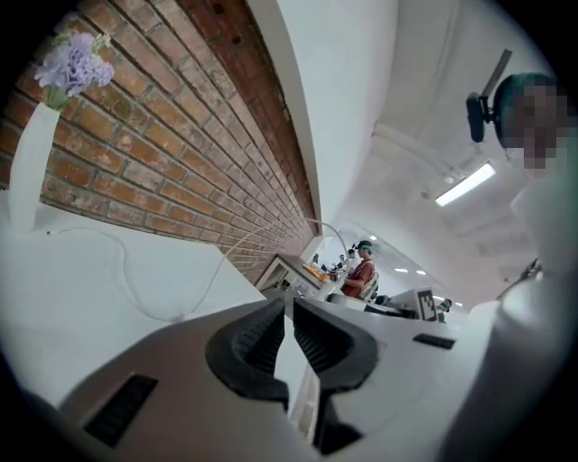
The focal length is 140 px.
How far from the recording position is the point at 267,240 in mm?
1146

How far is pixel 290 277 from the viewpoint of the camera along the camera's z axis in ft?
9.87

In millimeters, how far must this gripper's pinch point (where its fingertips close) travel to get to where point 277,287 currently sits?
2730

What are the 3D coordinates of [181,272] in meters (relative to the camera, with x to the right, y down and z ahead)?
(-0.310, 0.120, 0.325)

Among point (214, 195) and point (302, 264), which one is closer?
point (214, 195)

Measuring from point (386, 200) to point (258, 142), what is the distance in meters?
3.29

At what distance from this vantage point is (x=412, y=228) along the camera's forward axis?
2570 mm

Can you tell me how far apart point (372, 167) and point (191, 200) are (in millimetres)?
3152

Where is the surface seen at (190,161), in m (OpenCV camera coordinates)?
(-0.310, -0.217, 0.343)

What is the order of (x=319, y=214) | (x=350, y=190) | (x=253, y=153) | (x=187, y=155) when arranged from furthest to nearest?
(x=350, y=190)
(x=319, y=214)
(x=253, y=153)
(x=187, y=155)

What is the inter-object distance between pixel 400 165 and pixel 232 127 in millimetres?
2765

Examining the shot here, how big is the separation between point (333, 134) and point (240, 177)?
591 mm

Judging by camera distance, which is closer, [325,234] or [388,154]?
[388,154]

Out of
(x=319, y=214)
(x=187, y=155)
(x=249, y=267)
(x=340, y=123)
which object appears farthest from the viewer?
(x=319, y=214)

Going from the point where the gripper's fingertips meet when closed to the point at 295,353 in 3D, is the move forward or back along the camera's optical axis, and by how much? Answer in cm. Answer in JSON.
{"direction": "forward", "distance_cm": 21.4}

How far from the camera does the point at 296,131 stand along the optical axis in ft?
1.87

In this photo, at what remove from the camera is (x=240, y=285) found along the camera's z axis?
0.48 meters

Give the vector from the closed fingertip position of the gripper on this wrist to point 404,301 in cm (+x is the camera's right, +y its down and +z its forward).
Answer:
(17.1, 5.7, 5.3)

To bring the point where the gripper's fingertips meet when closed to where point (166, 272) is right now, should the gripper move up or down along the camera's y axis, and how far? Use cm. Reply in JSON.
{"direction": "down", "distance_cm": 5.6}

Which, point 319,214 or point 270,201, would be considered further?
point 319,214

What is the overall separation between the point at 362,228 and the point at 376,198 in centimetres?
77.8

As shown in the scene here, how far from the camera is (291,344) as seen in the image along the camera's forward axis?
0.35 meters

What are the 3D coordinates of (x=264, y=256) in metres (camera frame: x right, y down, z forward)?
(-0.247, 0.247, 1.296)

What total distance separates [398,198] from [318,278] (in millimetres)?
2720

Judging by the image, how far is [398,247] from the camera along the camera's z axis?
8.895 ft

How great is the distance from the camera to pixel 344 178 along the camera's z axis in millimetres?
1565

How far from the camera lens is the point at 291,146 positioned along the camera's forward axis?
687 mm
